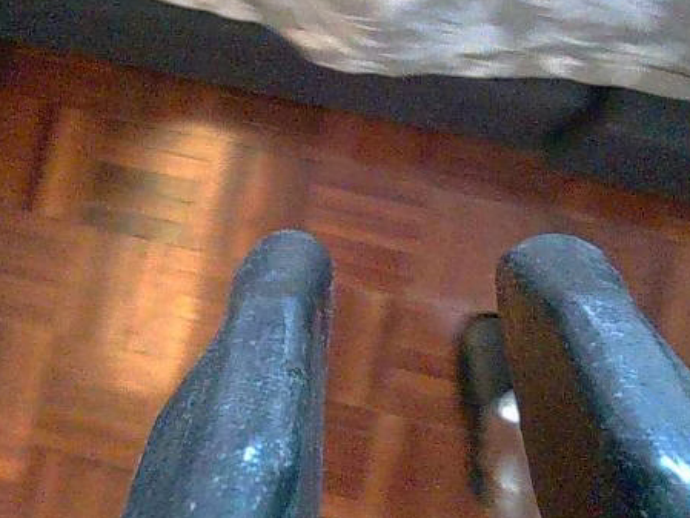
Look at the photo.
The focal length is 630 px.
[request] In this image, which is closer: the spot at pixel (108, 239) or the spot at pixel (289, 289)?
[reply] the spot at pixel (289, 289)
[request] What is the distance between the camera and the spot at pixel (503, 51)?
[reply] 40.2 cm
[request] Determine the distance from the spot at pixel (289, 289) to the spot at pixel (349, 395).
[reply] 62.9 cm
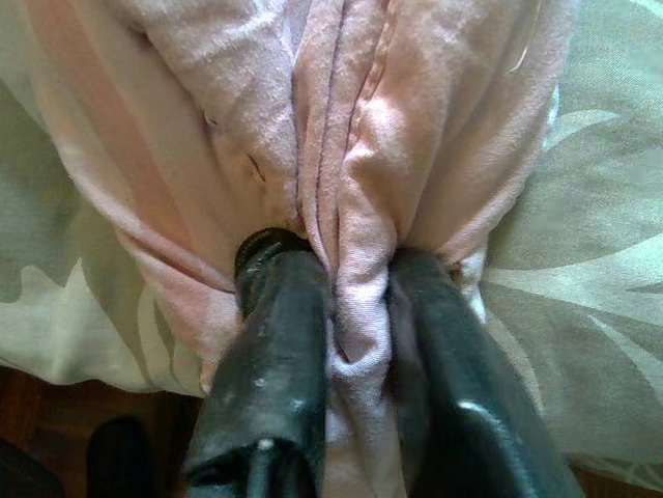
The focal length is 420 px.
[request] What is the distance between the camera and the spot at pixel (185, 212)?
[reply] 9.8 cm
[request] Determine the distance from the spot at pixel (397, 108) to the spot at pixel (185, 212).
[reply] 5.4 cm
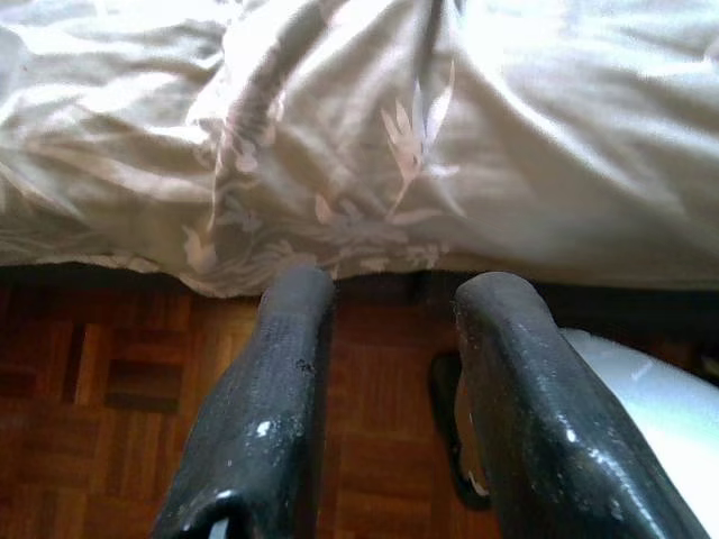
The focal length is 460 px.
[request] What is the distance between the camera and the spot at pixel (615, 116)?
[reply] 23.5 cm
[request] Determine the distance from the spot at pixel (269, 209) to the spot at pixel (424, 202).
[reply] 9.6 cm
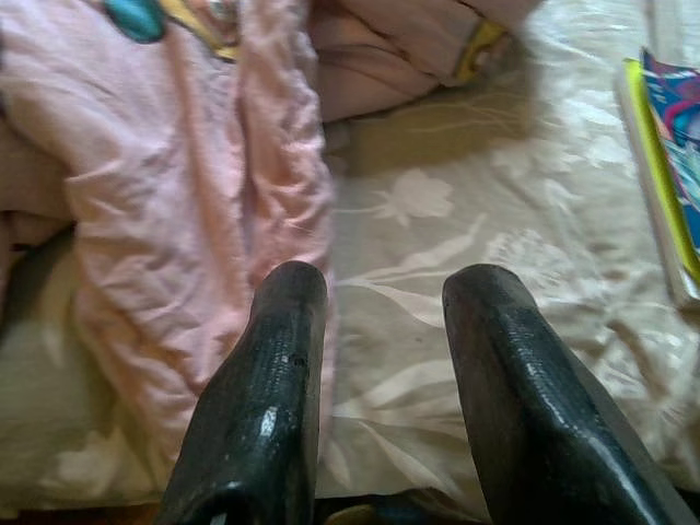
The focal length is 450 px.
[request] What is the distance between the camera and the spot at pixel (51, 177)?
[reply] 23.6 cm
[request] Determine the distance from the spot at pixel (444, 109) to the spot at pixel (182, 185).
[reply] 20.9 cm
